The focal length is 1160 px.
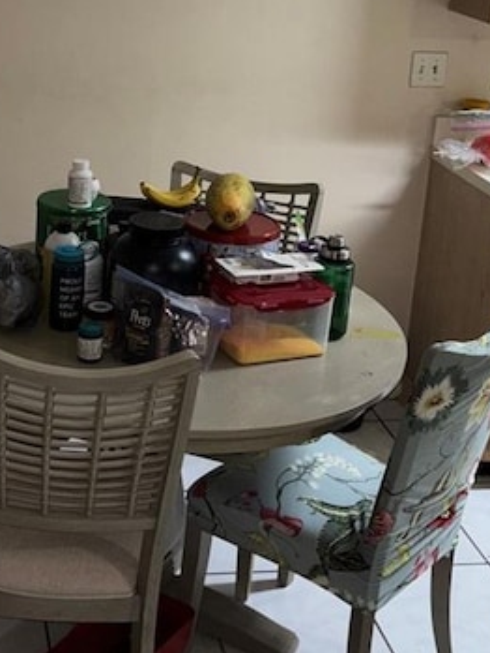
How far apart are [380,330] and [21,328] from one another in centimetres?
80

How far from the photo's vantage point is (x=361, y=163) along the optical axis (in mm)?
3722

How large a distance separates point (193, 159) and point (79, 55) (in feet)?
1.60

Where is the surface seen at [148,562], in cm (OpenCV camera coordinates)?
(-18, 42, 220)

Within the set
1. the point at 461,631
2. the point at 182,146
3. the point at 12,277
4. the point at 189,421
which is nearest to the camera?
the point at 189,421

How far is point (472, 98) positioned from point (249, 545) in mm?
1820

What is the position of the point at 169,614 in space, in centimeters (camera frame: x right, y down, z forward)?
(-17, 62, 267)

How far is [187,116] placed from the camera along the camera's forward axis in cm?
353

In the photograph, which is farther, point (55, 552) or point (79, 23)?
point (79, 23)

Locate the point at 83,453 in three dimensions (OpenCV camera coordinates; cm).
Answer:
(-28, 22, 205)

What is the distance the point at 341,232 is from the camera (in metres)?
3.82

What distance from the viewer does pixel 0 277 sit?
241 cm

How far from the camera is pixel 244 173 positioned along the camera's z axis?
3623mm

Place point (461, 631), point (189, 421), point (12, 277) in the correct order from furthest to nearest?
point (461, 631) → point (12, 277) → point (189, 421)

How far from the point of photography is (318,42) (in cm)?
354

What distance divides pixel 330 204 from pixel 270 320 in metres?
1.37

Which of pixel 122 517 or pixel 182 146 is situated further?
pixel 182 146

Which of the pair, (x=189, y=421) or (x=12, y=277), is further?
(x=12, y=277)

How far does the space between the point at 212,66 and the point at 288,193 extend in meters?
0.58

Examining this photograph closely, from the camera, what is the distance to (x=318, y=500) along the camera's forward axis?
251 centimetres

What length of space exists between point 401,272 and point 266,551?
5.36 ft

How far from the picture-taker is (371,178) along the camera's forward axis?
3.75 metres

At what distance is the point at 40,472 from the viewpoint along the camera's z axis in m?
2.07
